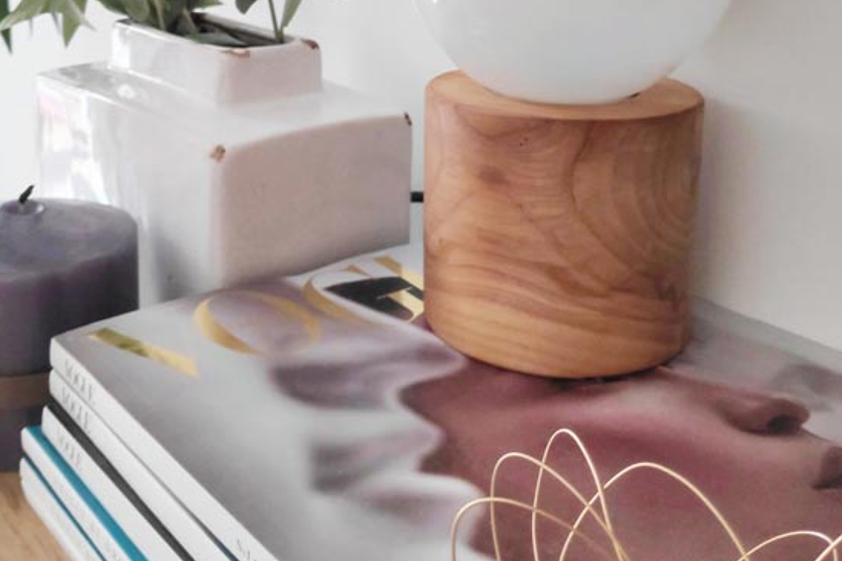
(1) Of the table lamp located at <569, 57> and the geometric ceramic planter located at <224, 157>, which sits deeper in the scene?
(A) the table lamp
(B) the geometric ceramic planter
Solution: B
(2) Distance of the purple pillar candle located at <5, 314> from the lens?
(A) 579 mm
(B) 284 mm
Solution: A
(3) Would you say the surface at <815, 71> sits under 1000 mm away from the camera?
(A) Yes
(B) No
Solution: A
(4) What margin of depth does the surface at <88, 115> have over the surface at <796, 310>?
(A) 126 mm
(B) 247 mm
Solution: A
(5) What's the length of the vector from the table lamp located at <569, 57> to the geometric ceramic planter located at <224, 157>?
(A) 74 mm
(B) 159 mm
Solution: B
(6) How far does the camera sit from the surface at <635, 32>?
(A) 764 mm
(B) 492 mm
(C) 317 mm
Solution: B
